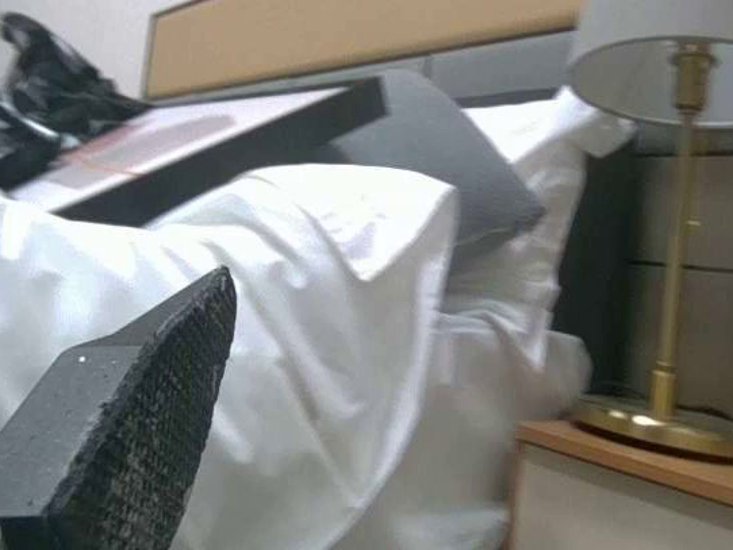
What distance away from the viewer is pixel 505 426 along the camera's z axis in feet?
2.444

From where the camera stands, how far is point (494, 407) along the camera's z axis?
0.737 meters

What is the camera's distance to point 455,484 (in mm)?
723

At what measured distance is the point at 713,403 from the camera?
0.932 meters

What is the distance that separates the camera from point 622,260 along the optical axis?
1.032 meters

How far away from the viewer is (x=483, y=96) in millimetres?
1265

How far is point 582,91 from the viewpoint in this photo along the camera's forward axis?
35.01 inches
